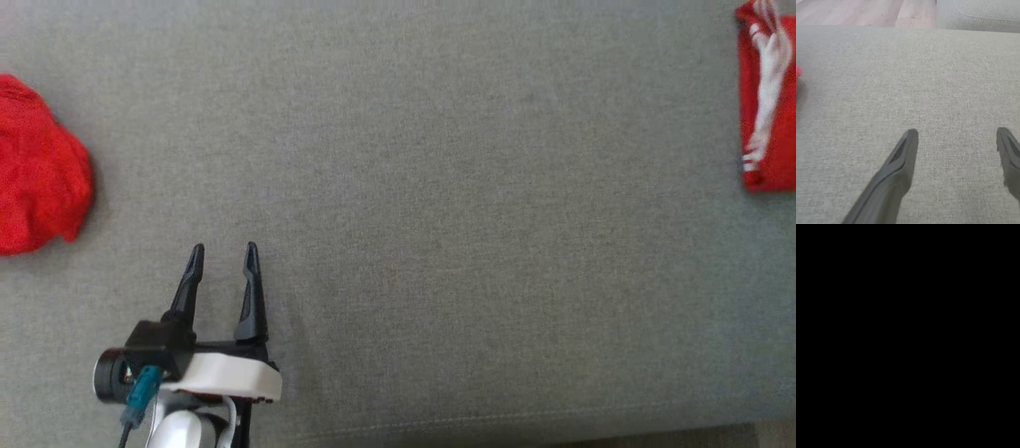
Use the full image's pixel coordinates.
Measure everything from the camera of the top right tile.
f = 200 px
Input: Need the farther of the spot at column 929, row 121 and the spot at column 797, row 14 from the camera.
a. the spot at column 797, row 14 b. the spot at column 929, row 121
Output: a
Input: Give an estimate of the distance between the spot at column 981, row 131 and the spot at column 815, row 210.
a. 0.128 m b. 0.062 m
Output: a
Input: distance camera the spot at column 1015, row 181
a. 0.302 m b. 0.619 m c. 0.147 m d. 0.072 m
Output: d
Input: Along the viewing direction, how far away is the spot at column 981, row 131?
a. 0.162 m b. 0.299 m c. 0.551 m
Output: a
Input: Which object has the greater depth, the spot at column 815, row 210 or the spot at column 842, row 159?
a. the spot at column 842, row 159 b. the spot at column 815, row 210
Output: a
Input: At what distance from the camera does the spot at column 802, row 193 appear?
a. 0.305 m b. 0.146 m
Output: b
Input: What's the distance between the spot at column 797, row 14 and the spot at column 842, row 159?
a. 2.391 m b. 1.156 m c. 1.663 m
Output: c
